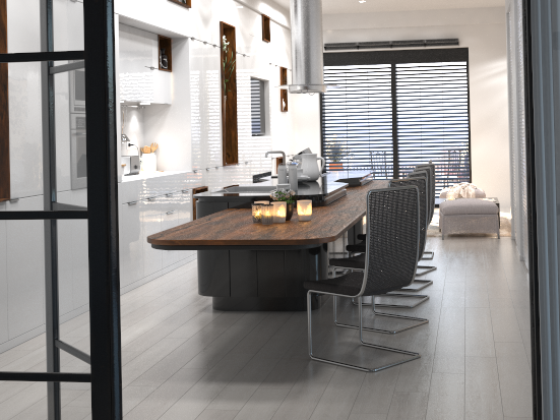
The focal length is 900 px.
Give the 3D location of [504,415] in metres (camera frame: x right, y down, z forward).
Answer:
(1.05, 0.96, 4.28)

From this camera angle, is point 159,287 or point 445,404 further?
point 159,287

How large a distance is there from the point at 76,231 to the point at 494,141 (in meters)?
12.7

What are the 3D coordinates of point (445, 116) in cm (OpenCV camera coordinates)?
(282, -159, 1517)

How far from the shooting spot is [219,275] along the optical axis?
681cm

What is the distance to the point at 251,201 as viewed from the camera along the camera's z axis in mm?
6723

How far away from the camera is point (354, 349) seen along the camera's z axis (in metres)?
5.65

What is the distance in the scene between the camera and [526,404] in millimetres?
4436

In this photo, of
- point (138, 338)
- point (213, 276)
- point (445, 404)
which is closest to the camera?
point (445, 404)

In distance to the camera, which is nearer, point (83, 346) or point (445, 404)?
point (83, 346)

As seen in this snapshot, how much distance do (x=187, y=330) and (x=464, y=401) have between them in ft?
7.91

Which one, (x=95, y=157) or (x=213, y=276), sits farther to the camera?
(x=213, y=276)

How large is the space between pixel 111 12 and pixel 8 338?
1110mm

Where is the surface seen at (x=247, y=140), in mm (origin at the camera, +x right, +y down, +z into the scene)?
(-438, -932, 12151)

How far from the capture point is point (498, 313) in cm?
654

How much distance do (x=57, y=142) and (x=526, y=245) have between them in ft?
20.5

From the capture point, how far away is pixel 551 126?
237 centimetres

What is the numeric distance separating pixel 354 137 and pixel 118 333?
12.8 meters

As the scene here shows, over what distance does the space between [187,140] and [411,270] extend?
4.84 m

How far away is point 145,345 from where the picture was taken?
596 cm

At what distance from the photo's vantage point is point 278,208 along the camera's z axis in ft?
18.2

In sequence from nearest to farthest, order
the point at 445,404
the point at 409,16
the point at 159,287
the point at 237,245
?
the point at 445,404, the point at 237,245, the point at 159,287, the point at 409,16

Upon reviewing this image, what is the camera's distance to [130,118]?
9.43 m
